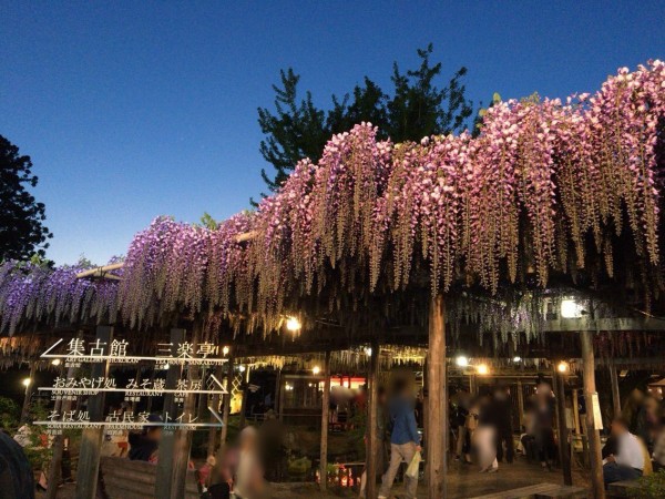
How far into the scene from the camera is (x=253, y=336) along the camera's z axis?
10.8 m

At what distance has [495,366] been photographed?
16.4 m

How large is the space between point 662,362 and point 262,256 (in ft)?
35.3

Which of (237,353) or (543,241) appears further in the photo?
(237,353)

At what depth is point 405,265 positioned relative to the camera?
4.03 metres

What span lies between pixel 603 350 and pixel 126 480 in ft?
34.4

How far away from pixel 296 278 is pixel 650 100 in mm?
3233

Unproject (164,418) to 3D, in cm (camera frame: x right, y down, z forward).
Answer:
(-198, 199, 587)

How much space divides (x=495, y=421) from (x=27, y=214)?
31336mm

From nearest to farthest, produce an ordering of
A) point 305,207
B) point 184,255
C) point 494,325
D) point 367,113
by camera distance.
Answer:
point 305,207, point 184,255, point 494,325, point 367,113

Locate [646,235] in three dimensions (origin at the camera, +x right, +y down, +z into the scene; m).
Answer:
(2.07, -0.09, 3.29)

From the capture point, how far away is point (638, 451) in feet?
24.2

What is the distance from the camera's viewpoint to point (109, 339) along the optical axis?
6.16 meters

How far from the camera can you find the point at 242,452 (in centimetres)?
541

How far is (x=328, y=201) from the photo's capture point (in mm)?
4262

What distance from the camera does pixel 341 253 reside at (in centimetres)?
427

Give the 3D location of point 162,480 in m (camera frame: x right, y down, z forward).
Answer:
(-1.96, 2.66, 5.73)

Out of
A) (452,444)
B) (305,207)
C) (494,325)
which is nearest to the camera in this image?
(305,207)

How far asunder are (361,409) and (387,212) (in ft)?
36.6

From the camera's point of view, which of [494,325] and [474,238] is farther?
[494,325]

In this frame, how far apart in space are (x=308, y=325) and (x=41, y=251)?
30.3 m

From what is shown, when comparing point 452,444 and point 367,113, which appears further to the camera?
point 452,444

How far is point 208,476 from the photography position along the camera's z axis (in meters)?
6.08
